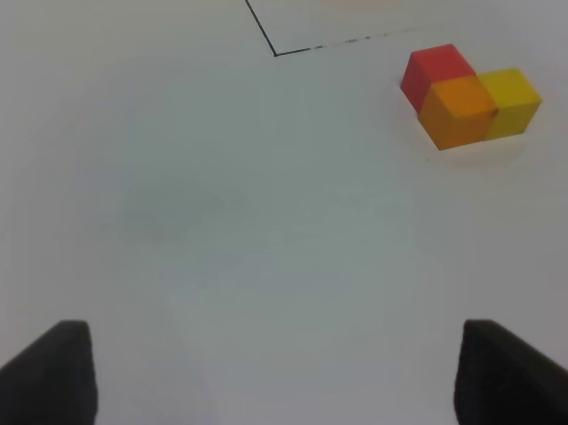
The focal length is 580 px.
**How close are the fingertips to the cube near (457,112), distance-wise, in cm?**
36.2

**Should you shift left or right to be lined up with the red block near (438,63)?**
right

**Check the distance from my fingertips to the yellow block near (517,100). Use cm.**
39.2

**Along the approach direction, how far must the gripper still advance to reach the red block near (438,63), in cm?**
38.1

